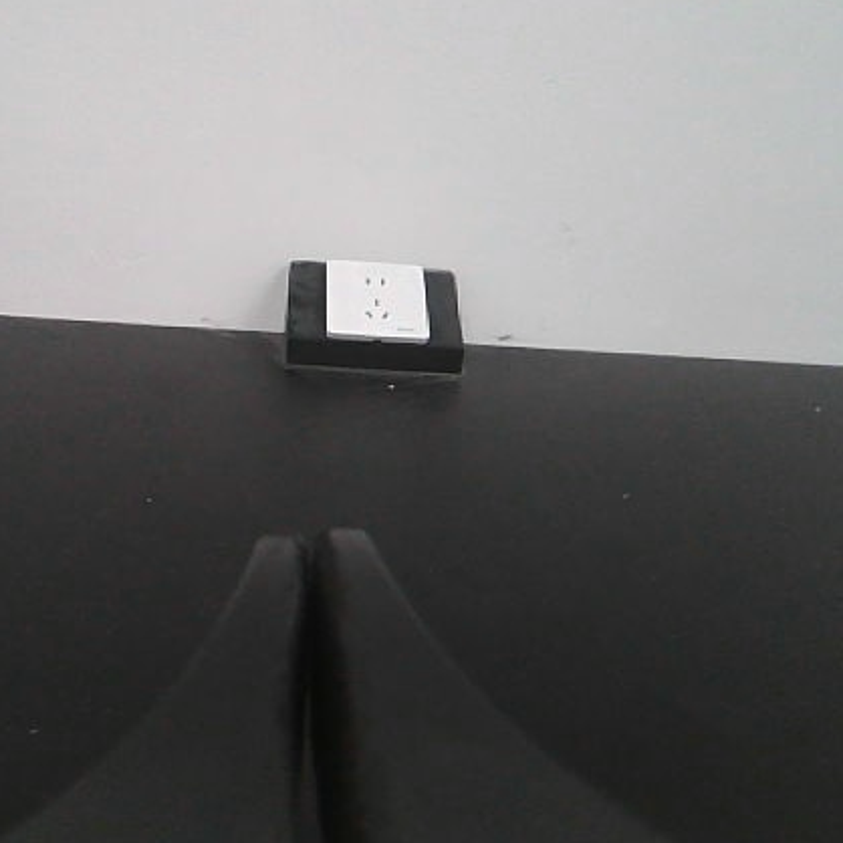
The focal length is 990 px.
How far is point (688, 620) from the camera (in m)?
0.497
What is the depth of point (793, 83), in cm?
84.9
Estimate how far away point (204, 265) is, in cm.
88.0
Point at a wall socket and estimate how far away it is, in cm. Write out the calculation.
Pixel: (376, 299)
Edge pixels: (327, 301), (426, 301)
Apparent size = 426 - 327 = 99 px
Physical size: about 8.5 cm
Distance = focal length * physical size / apparent size = 990 * 8.5 / 99 = 85.0 cm
